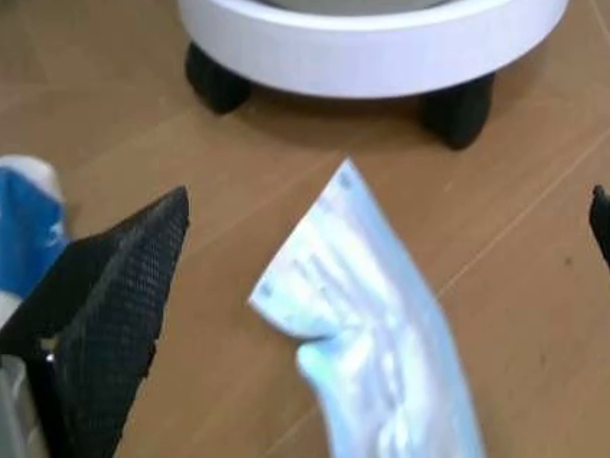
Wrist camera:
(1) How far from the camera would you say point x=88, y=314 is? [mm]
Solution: About 82 millimeters.
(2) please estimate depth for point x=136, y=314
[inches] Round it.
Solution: Somewhere near 4 inches.
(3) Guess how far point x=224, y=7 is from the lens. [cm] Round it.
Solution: Looks like 36 centimeters.
